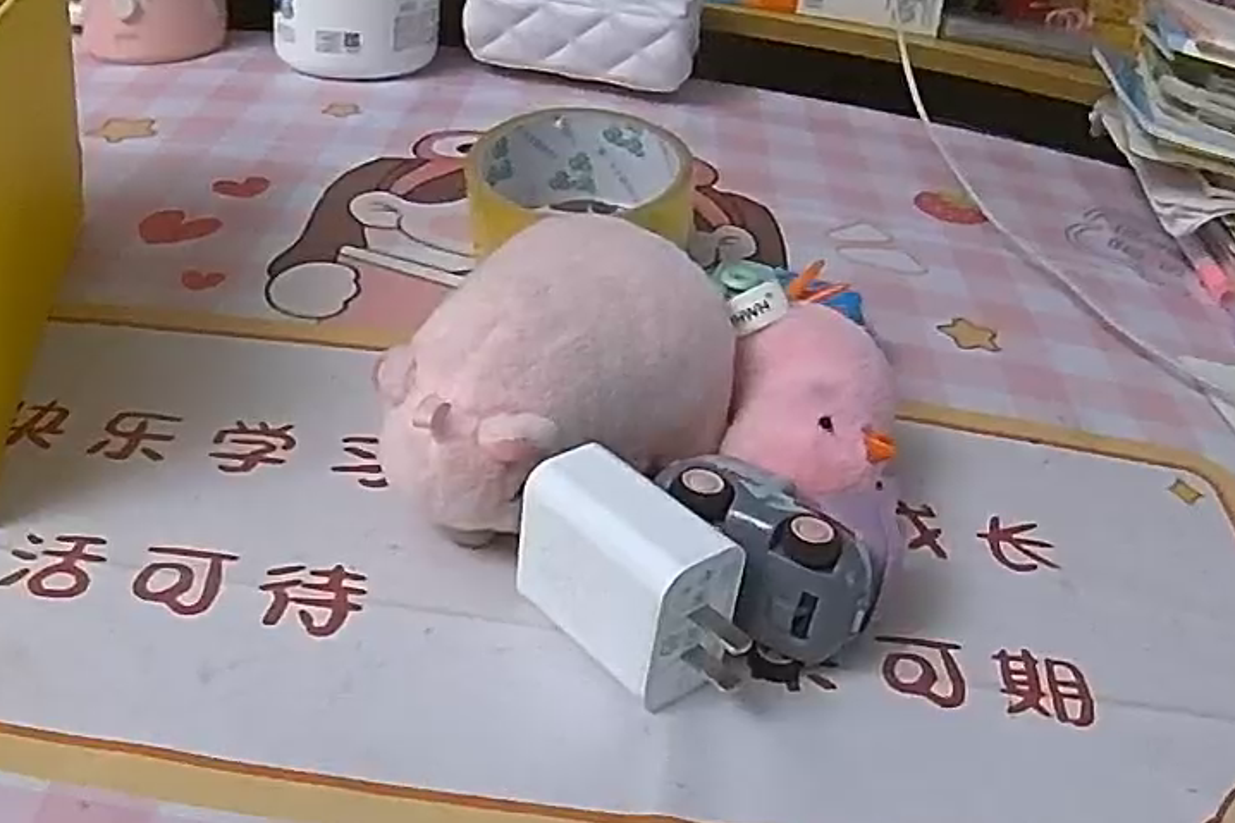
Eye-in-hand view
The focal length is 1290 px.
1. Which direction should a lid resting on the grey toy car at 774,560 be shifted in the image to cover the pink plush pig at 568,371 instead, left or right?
left
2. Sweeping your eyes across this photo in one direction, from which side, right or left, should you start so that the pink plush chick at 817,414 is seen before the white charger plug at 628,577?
right
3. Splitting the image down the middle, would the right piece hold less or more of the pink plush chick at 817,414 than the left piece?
more
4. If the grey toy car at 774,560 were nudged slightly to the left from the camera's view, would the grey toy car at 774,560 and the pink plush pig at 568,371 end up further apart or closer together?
closer together
